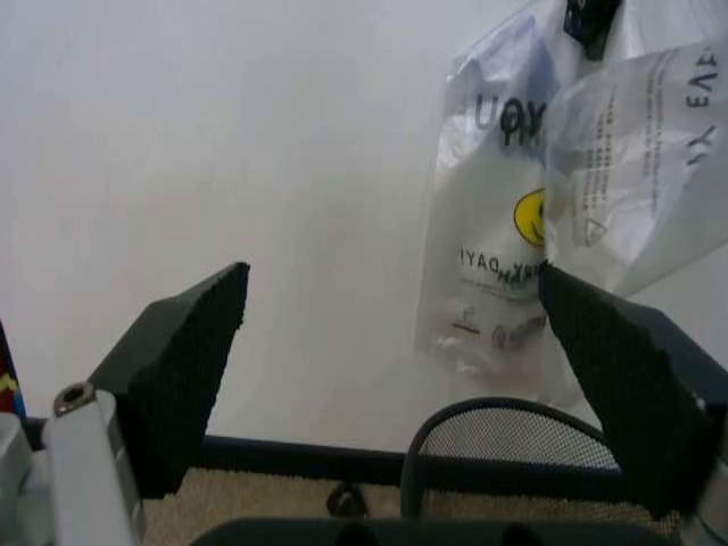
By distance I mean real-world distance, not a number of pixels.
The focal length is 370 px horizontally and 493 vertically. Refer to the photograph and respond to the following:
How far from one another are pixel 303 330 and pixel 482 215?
0.28 metres

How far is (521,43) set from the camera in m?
0.42

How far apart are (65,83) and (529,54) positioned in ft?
1.83

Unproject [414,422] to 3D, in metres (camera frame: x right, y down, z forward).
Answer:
(0.079, 0.178, 0.588)

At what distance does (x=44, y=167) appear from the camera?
1.591ft

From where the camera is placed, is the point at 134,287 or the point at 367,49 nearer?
the point at 367,49

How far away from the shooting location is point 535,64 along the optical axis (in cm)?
41.8

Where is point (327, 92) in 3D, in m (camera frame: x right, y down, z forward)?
(-0.046, -0.164, 0.450)

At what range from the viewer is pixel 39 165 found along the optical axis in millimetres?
485

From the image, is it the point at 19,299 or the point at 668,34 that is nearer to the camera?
the point at 668,34

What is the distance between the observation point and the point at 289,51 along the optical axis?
17.24 inches

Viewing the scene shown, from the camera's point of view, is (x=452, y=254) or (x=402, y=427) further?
(x=402, y=427)

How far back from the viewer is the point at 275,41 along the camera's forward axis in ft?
1.43

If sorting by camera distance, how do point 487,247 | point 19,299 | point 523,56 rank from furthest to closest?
point 19,299, point 487,247, point 523,56

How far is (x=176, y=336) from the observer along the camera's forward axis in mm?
84

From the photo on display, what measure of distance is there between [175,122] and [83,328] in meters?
0.29

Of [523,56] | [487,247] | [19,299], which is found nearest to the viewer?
[523,56]

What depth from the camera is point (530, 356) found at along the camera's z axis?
1.597 feet

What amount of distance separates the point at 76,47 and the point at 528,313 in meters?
0.62

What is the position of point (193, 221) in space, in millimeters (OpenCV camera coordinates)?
(-233, -53, 501)

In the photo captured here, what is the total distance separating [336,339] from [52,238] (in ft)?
1.36

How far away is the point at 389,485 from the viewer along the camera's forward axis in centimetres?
60.7

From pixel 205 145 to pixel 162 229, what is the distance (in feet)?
0.37
